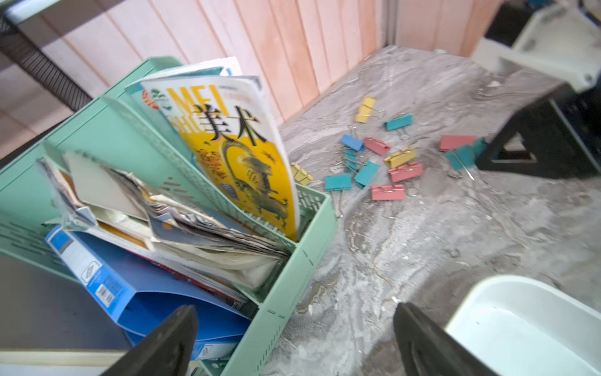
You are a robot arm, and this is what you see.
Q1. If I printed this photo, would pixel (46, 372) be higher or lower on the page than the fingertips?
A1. Pixel (46, 372) is lower in the photo.

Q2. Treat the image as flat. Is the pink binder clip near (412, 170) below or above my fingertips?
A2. In the image, the pink binder clip near (412, 170) is above the fingertips.

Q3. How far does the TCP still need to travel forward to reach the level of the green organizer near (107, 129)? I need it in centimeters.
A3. Roughly 22.4 centimeters ahead of the tips.

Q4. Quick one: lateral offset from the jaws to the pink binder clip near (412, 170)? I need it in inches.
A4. Best guess: 7.9 inches to the right.

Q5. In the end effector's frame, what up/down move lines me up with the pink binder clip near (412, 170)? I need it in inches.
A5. You'd move 1.7 inches down.

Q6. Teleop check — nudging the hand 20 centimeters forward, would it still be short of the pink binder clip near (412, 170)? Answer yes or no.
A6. Yes.

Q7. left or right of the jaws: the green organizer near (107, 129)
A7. Left.

